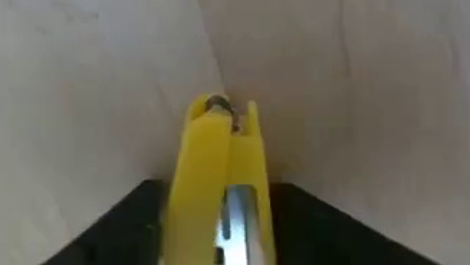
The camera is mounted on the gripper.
Q: Could you work out how far sideways the hand must move to line up with the metal strip at (236, 231)?
A: Right: 0.3 centimeters
